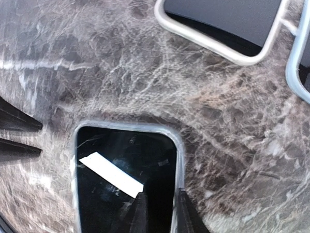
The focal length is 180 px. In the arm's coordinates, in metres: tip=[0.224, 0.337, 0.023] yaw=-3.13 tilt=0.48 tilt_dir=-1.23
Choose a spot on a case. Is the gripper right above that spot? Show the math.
Case: pixel (227, 10)
Going straight down, the gripper lands at: (164, 190)
Error right in the picture ≈ 0.042 m
Error up in the picture ≈ 0.112 m
Picture right, in the arm's axes = (cos(yaw), sin(yaw)) = (cos(-3.13), sin(-3.13)) = (-1.000, -0.012)
Picture up, in the arm's axes = (-sin(yaw), cos(yaw)) = (0.012, -1.000)
Move = error right * picture right + error up * picture up = 0.042 * (-1.000, -0.012) + 0.112 * (0.012, -1.000) = (-0.041, -0.113) m
Target = tip + move = (0.224, 0.337) + (-0.041, -0.113) = (0.183, 0.224) m
Length of the move = sqrt((-0.041)^2 + (-0.113)^2) = 0.120 m
Lined up (within 0.02 m)? 0.120 >= 0.02, so no
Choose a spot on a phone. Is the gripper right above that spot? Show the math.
Phone: pixel (124, 181)
Going straight down, the gripper lands at: (164, 190)
Error right in the picture ≈ -0.027 m
Error up in the picture ≈ 0.003 m
Picture right, in the arm's axes = (cos(yaw), sin(yaw)) = (cos(-3.13), sin(-3.13)) = (-1.000, -0.012)
Picture up, in the arm's axes = (-sin(yaw), cos(yaw)) = (0.012, -1.000)
Move = error right * picture right + error up * picture up = -0.027 * (-1.000, -0.012) + 0.003 * (0.012, -1.000) = (0.027, -0.003) m
Target = tip + move = (0.224, 0.337) + (0.027, -0.003) = (0.251, 0.334) m
Length of the move = sqrt(0.027^2 + (-0.003)^2) = 0.027 m
Lined up (within 0.02 m)? 0.027 >= 0.02, so no
